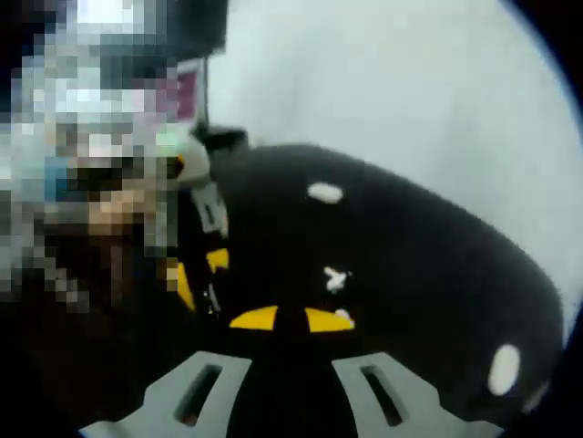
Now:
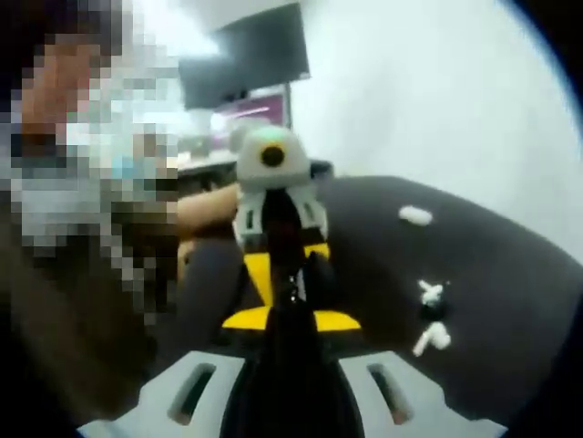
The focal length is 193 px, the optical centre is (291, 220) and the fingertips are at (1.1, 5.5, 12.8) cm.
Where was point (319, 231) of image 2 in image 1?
[219, 233]
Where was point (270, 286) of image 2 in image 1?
[191, 297]
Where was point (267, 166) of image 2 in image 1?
[168, 178]
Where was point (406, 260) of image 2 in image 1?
[314, 245]
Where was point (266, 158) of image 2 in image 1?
[168, 170]
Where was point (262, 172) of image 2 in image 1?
[164, 183]
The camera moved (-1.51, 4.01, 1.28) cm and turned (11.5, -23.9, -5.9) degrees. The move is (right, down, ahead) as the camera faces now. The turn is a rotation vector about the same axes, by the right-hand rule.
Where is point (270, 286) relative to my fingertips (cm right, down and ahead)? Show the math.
Same point in image 1: (191, 297)
Lens distortion: too large to triangulate
Depth by eye ≈ 14.3 cm
Right of the camera ≈ -1.7 cm
Down from the camera ≈ 5.1 cm
Offset = (right, down, depth) - fingertips = (-1.7, 5.1, 14.3) - (1.1, 5.5, 12.8) = (-2.8, -0.4, 1.5) cm
Between the fingers? no
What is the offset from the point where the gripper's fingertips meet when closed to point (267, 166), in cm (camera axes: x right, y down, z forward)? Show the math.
Same point in image 1: (168, 178)
Lens distortion: too large to triangulate
Depth by eye ≈ 18.7 cm
Right of the camera ≈ -2.4 cm
Down from the camera ≈ -5.4 cm
Offset = (right, down, depth) - fingertips = (-2.4, -5.4, 18.7) - (1.1, 5.5, 12.8) = (-3.5, -10.9, 5.9) cm
Between the fingers? no
